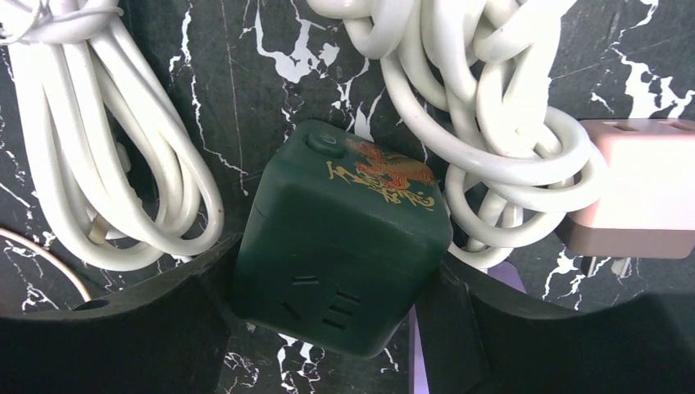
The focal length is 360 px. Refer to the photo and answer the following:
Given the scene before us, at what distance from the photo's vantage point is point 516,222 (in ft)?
0.39

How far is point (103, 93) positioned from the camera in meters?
0.13

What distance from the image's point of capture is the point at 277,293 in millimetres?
111

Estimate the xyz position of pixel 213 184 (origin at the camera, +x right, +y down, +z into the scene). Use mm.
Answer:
(-56, -7, 147)

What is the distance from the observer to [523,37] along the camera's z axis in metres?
0.08

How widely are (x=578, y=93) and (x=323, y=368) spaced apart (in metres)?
0.19

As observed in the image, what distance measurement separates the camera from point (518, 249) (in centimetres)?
15.8

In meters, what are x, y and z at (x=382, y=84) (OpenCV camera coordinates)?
(0.013, -0.043, 0.132)

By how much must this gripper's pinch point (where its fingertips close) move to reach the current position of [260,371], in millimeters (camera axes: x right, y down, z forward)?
(-45, 86, 65)

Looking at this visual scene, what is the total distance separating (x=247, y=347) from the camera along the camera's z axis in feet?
0.68

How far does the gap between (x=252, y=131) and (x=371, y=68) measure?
54 millimetres

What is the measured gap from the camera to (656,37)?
11.7 cm

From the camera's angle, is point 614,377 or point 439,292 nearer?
point 614,377

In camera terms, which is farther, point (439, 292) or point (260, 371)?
point (260, 371)

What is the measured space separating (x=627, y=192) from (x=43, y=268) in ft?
0.90

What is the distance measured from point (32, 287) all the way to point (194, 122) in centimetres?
15.3

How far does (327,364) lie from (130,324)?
16.2cm

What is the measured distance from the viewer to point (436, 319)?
0.328ft

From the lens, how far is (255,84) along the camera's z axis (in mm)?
137

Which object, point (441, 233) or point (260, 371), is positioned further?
point (260, 371)

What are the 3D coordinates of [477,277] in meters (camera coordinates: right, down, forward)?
(0.035, 0.021, 0.095)

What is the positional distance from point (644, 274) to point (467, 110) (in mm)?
127

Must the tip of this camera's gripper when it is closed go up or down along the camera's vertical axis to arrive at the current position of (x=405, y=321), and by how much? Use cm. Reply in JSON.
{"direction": "down", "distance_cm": 4.5}

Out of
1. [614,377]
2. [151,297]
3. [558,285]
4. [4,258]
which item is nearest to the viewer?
[614,377]

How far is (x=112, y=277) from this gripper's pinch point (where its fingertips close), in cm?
13.0

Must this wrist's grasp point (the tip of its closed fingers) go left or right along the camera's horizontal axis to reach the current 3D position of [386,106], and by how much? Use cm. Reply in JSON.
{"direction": "right", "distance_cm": 2.2}

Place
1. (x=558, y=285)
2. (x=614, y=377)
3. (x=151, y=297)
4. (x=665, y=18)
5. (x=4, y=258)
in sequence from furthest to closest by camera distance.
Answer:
1. (x=4, y=258)
2. (x=558, y=285)
3. (x=665, y=18)
4. (x=151, y=297)
5. (x=614, y=377)
